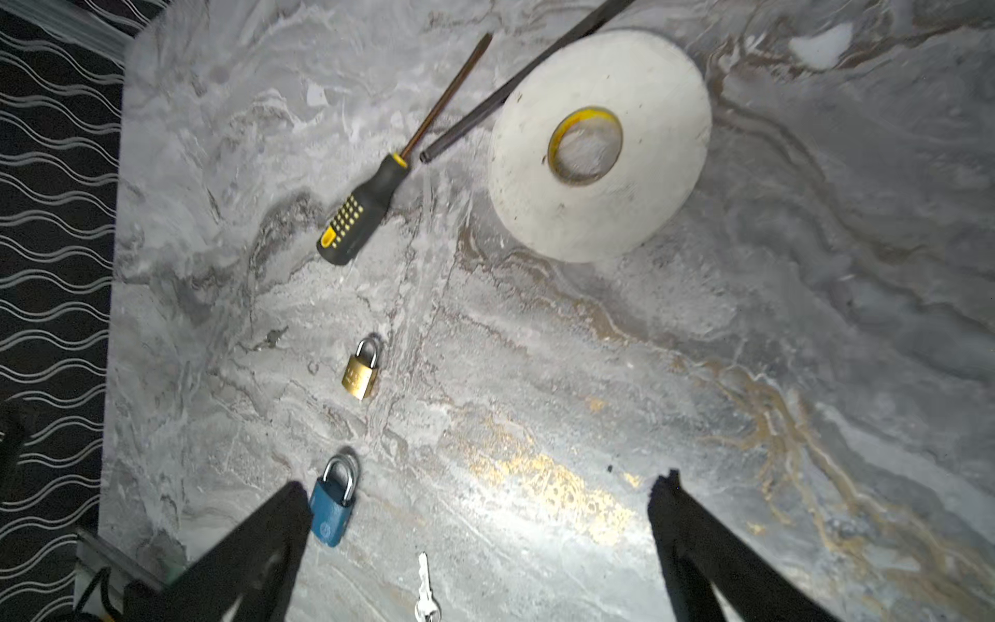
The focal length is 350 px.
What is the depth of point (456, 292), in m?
0.240
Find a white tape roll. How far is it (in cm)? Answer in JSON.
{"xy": [623, 74], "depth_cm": 18.6}
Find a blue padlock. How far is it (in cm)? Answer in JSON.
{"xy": [329, 497], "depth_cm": 26.7}
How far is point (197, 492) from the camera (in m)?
0.383
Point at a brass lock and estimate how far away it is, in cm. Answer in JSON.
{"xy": [360, 370], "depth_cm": 26.4}
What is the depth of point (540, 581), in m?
0.202
